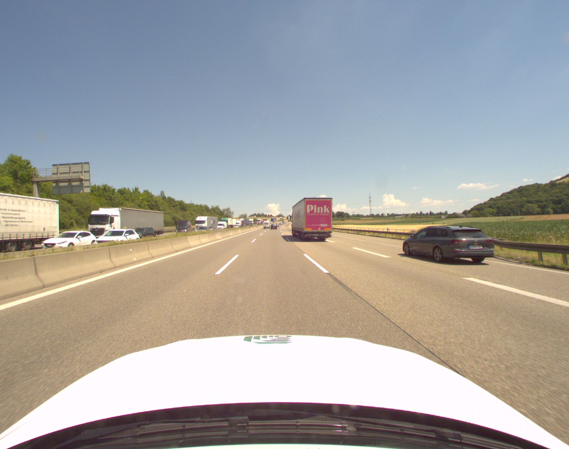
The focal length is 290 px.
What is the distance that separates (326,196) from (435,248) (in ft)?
46.1

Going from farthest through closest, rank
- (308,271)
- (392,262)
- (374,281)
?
(392,262) > (308,271) > (374,281)

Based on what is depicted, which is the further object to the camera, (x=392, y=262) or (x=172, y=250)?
(x=172, y=250)

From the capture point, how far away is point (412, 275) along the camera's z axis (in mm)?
9072

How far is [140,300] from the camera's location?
592 cm

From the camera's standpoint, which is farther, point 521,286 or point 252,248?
point 252,248

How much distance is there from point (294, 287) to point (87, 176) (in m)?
35.2

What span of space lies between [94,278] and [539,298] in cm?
1116

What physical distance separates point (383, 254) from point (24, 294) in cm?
1415

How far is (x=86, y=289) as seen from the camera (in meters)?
7.02

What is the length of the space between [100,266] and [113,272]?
1.80 feet

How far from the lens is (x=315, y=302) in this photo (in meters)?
5.90

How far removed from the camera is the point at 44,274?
740 cm

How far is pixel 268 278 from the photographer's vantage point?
8587 millimetres

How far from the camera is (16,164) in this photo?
48.5 m

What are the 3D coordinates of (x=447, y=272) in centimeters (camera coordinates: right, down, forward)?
(505, 150, 958)

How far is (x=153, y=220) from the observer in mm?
43799

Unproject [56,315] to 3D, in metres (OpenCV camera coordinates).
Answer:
(-3.99, 1.57, 4.86)

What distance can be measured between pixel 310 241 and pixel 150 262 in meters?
17.4

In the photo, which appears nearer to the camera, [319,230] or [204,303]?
[204,303]

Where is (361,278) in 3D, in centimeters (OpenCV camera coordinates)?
(215, 152, 854)

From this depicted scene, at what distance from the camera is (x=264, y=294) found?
6.47 meters

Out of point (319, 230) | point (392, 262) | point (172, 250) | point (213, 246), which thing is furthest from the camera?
point (319, 230)
